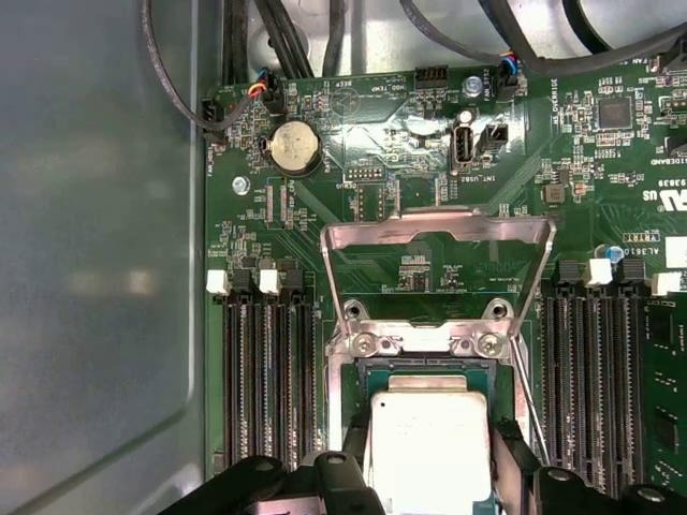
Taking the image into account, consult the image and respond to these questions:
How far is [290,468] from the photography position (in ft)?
0.555

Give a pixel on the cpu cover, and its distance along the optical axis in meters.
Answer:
(435, 227), 0.109 meters

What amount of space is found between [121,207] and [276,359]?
81mm

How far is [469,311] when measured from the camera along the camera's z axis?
0.163m

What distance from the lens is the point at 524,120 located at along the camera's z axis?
0.534 feet

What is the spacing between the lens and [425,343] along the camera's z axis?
156 millimetres

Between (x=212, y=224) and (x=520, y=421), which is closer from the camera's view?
(x=520, y=421)

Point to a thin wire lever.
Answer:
(525, 381)

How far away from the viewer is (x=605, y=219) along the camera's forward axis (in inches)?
6.21

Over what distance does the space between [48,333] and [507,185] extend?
0.509ft

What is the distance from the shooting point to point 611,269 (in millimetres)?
148

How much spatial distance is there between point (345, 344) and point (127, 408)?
0.256 ft

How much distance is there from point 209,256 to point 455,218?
0.111m

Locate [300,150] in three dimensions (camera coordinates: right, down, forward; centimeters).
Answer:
(-1.6, -4.6, 16.9)

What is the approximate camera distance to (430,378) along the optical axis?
161 mm

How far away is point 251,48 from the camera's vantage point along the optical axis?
19.7 centimetres

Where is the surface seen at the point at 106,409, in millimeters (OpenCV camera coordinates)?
(-68, 41, 122)

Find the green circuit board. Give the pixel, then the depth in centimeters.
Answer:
[354, 162], 17.1 centimeters

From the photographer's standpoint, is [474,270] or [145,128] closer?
[145,128]
